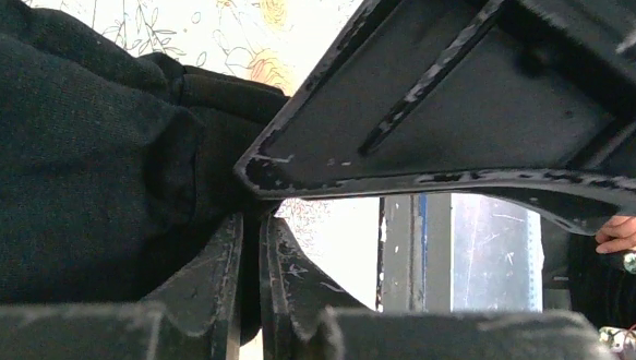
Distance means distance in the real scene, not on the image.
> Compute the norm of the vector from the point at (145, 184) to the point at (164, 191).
6 millimeters.
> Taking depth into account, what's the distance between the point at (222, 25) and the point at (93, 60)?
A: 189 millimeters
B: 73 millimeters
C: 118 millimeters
B
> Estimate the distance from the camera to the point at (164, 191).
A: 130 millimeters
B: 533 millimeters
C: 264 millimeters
A
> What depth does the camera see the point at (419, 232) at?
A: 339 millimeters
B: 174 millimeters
A
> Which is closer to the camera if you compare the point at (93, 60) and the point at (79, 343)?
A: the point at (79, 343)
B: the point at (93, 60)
A
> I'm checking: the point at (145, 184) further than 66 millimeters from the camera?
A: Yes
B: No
A
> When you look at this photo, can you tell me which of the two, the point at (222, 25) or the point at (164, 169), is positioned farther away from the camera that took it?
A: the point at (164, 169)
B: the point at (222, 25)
B
